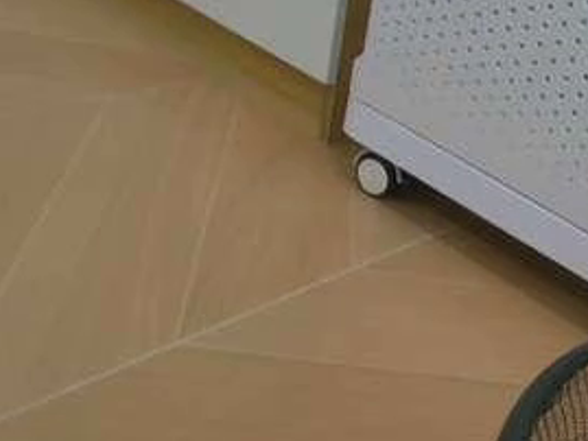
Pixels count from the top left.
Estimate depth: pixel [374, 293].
Roughly 80.2 centimeters
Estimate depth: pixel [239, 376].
Roughly 68.0 centimeters
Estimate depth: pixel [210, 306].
Roughly 75.5 centimeters
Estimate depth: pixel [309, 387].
Roughly 67.8 centimeters
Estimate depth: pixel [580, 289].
Roughly 85.1 centimeters
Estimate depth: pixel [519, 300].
Roughly 82.3 centimeters
